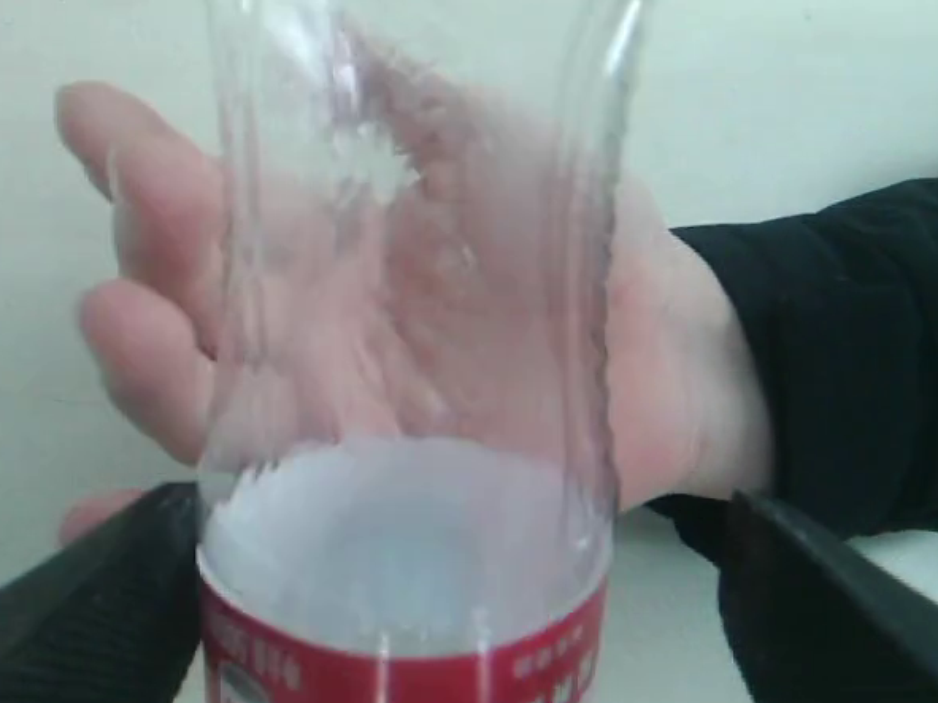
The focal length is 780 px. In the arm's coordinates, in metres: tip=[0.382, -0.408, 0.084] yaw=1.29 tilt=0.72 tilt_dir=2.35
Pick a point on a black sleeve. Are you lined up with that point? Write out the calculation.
Black sleeve: pixel (854, 295)
Spot straight below the gripper: (320, 542)
Gap right in the image ≈ 0.108 m
Gap up in the image ≈ 0.059 m
Image right, in the arm's axes = (cos(yaw), sin(yaw)) = (cos(1.29), sin(1.29)) = (0.277, 0.961)
Image up, in the arm's axes = (-sin(yaw), cos(yaw)) = (-0.961, 0.277)
Move = gap right × image right + gap up × image up = 0.108 × (0.277, 0.961) + 0.059 × (-0.961, 0.277) = (-0.027, 0.120) m
Goal = tip + move = (0.382, -0.408) + (-0.027, 0.120) = (0.355, -0.288) m
Length of the move = √((-0.027)² + 0.120²) = 0.123 m
Lined up (within 0.02 m)? 0.123 ≥ 0.02, so no
